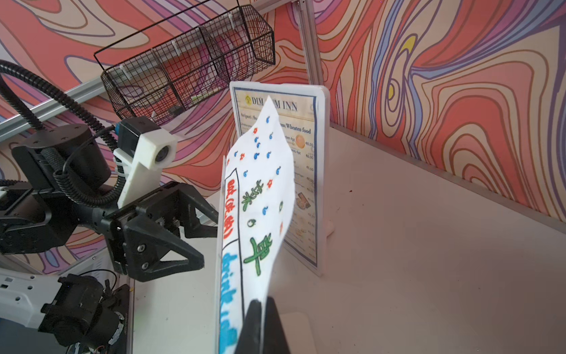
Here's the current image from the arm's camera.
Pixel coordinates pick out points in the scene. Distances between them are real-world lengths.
the spot at pixel (193, 330) to the spot at pixel (49, 3) straight line: 663 mm
the spot at pixel (252, 317) camera range: 80 mm
the spot at pixel (110, 0) to the spot at pixel (252, 317) dist: 662 mm
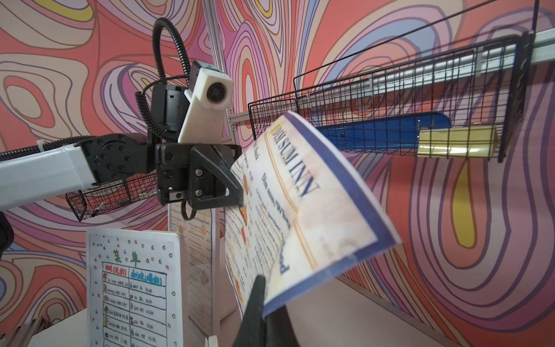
the spot at pixel (282, 260) to the spot at pixel (358, 245) straight line: 32 mm
the spot at pixel (64, 232) camera range: 603 mm
the spot at pixel (369, 243) to the spot at pixel (459, 76) dist: 340 mm
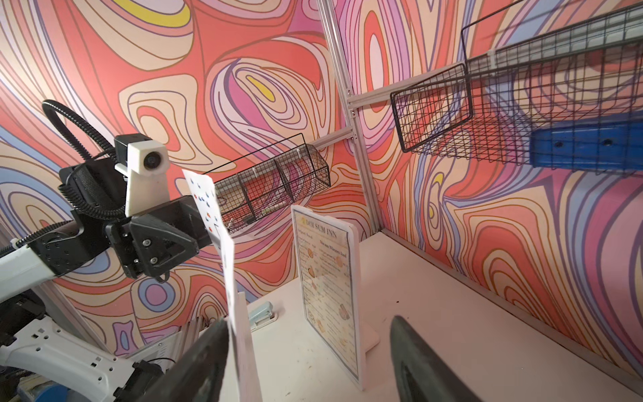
the spot at pixel (453, 151) to the spot at pixel (318, 360) straight line: 533 mm
the spot at pixel (509, 265) camera range: 479 mm
the spot at pixel (509, 265) to the spot at pixel (472, 89) dist: 350 mm
